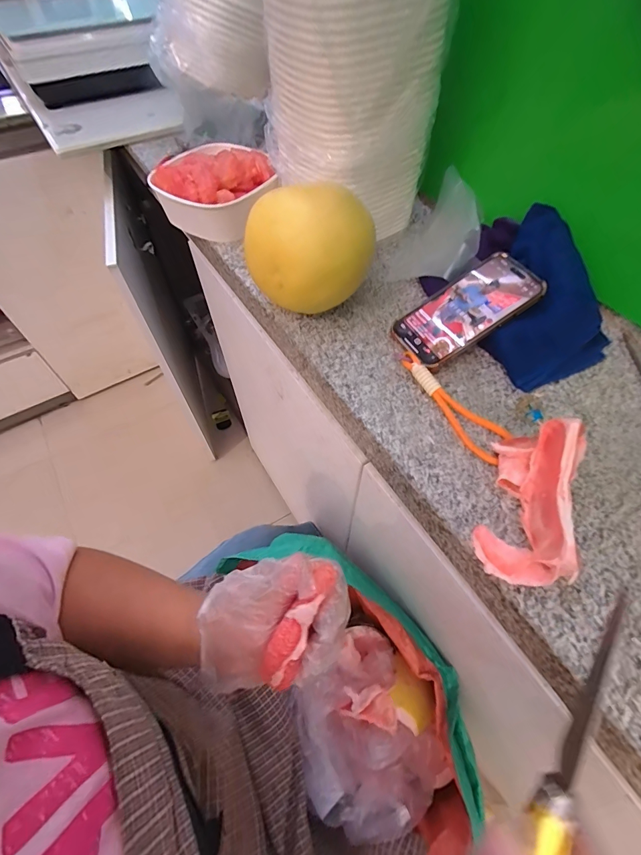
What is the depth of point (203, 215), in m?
0.48
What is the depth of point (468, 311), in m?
0.39
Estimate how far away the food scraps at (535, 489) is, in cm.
28.3
